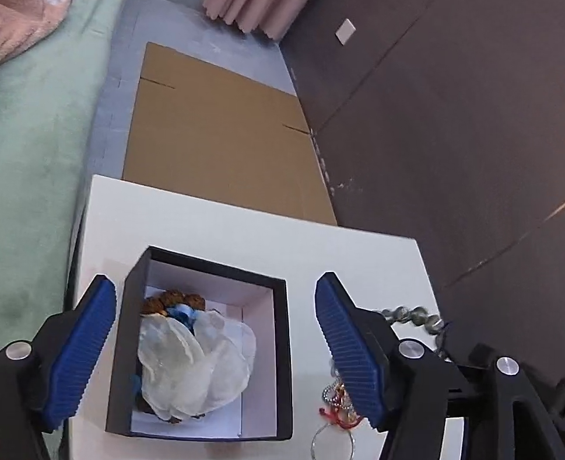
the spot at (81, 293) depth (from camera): 224 millimetres.
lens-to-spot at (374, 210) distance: 1075 millimetres.
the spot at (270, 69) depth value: 1530 millimetres.
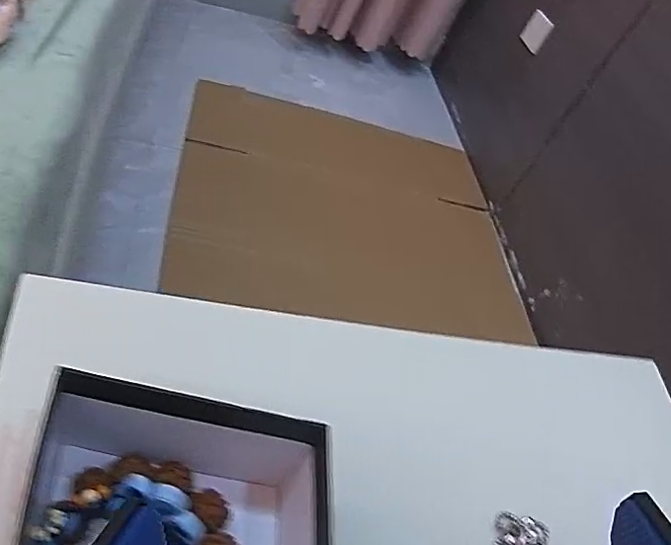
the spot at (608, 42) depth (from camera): 1062 millimetres.
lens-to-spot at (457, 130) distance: 1584 millimetres.
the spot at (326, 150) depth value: 1305 millimetres.
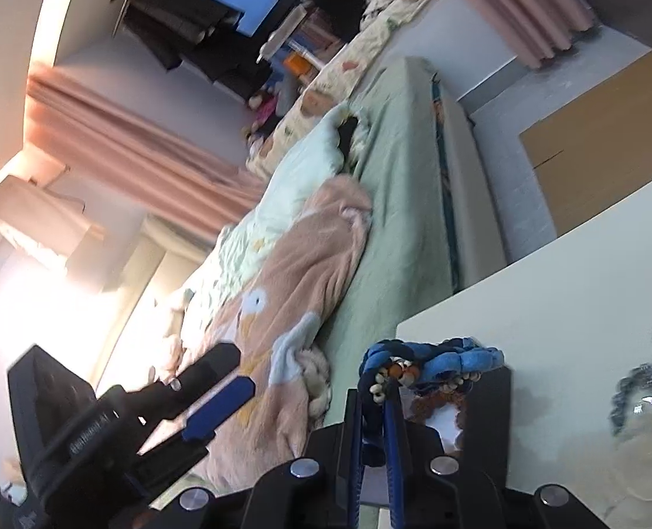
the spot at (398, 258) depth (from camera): 516 millimetres.
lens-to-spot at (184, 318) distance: 1554 millimetres.
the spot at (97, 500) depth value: 134 millimetres.
